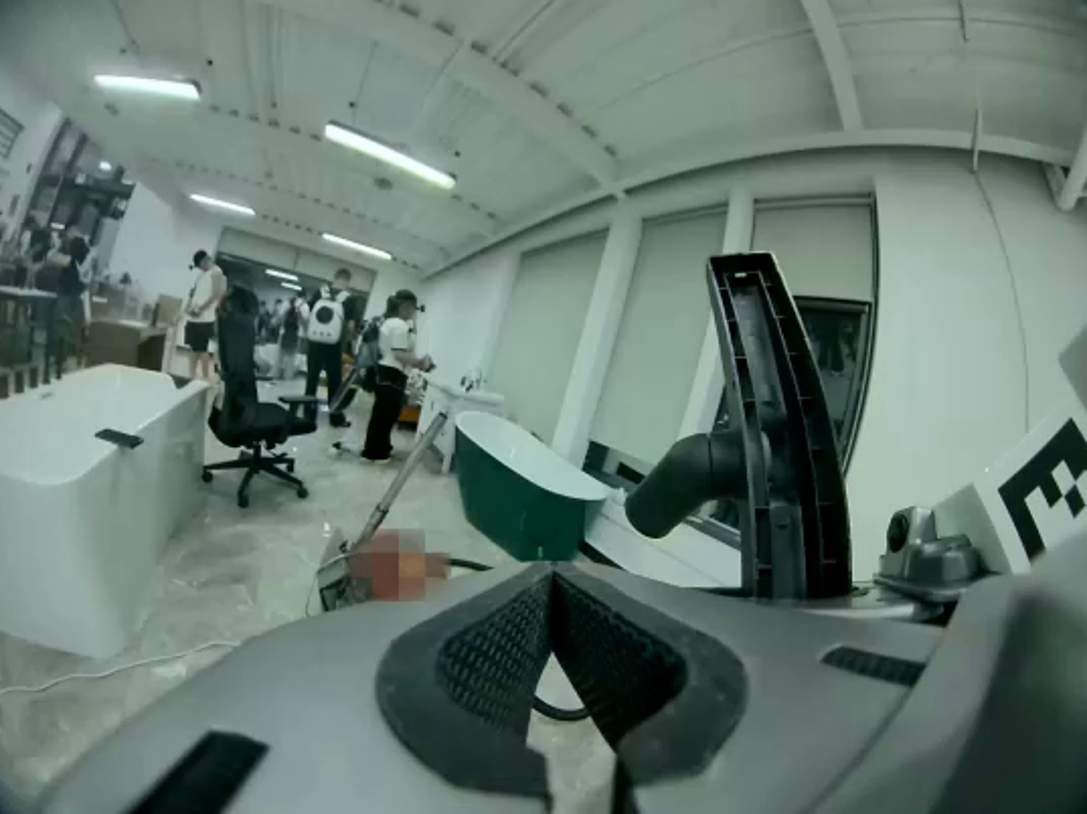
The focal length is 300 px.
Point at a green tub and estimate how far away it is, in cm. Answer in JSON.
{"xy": [533, 501], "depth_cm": 162.1}
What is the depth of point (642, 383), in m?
2.077
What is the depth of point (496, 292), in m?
3.518
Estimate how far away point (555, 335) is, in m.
2.842
